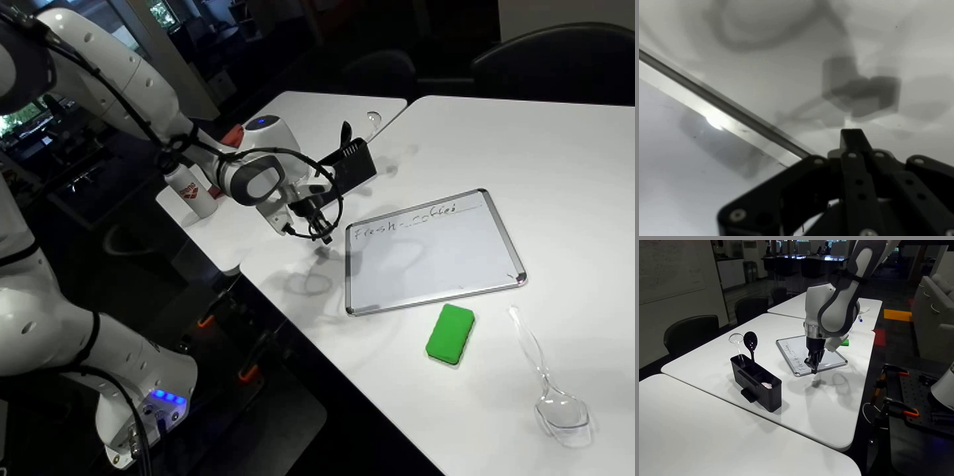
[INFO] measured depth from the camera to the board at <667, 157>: 20.0cm
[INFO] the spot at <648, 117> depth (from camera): 18.9cm
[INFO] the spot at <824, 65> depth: 17.7cm
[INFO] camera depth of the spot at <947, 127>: 19.2cm
